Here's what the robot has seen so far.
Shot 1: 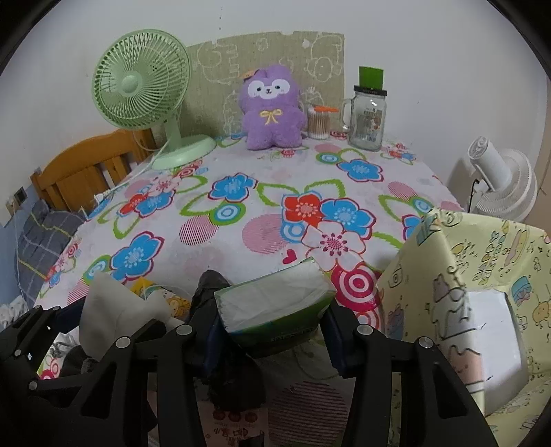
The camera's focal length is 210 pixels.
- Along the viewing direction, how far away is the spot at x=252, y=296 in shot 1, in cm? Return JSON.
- {"answer_cm": 9.2}
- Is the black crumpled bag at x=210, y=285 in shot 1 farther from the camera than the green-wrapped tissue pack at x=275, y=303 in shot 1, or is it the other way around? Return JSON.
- {"answer": "black crumpled bag"}
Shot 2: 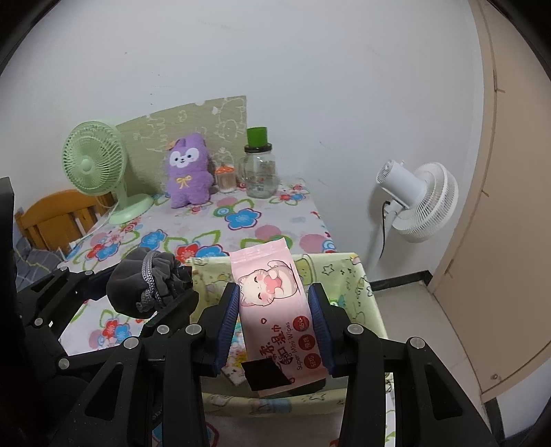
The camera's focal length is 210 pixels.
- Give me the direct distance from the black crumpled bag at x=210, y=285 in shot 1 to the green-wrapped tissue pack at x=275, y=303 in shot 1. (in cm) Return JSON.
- {"answer_cm": 7.3}
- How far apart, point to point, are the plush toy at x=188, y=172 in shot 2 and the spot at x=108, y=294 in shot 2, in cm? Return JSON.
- {"answer_cm": 48.8}
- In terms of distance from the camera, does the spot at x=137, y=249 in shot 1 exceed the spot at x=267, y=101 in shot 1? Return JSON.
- {"answer": false}
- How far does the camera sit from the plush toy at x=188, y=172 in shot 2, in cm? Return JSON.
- {"answer_cm": 53.0}
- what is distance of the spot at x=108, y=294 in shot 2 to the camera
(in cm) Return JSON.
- {"answer_cm": 10.8}
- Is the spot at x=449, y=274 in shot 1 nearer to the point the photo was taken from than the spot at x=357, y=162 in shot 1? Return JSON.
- {"answer": true}
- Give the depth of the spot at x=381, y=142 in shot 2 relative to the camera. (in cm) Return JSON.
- {"answer_cm": 62.9}
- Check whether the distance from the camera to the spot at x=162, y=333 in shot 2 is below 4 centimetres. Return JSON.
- {"answer": false}
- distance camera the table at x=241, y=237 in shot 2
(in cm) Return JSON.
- {"answer_cm": 42.7}
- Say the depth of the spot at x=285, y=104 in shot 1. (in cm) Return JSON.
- {"answer_cm": 37.9}
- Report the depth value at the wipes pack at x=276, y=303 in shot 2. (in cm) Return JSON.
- {"answer_cm": 11.3}
